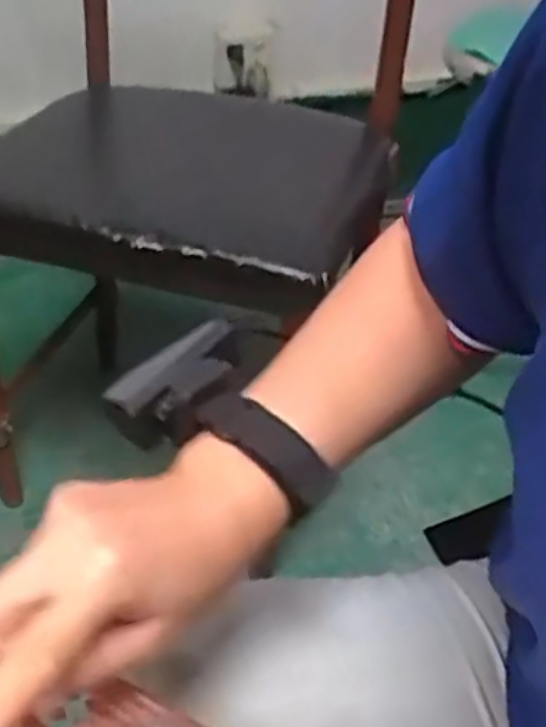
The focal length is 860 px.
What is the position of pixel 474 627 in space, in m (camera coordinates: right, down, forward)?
(0.110, 0.147, 0.485)

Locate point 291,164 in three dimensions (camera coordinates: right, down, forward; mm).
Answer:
(18, -223, 986)

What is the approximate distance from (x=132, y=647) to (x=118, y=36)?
1056 mm

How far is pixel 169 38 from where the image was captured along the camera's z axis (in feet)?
4.28

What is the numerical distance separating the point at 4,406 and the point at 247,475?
24.77 inches

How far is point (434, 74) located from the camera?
1521mm

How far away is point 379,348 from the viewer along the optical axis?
415 mm

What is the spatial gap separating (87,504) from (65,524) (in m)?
0.01

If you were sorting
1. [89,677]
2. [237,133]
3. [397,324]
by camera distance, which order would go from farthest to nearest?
[237,133] > [397,324] > [89,677]

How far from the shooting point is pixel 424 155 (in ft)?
3.95

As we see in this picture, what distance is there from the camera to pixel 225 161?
3.143 ft

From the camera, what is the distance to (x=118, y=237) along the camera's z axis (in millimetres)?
739

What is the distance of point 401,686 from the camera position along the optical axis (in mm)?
442

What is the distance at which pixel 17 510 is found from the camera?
39.70 inches

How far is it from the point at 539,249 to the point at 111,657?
8.18 inches

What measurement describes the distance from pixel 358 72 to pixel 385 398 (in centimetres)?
123.5

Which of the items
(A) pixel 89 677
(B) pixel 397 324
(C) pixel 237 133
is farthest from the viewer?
(C) pixel 237 133

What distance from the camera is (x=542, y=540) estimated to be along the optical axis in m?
0.28

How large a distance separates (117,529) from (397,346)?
0.542 ft

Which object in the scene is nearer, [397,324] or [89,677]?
[89,677]

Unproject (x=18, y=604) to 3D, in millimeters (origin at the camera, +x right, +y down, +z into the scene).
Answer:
(-96, 91, 311)

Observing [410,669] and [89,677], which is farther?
[410,669]
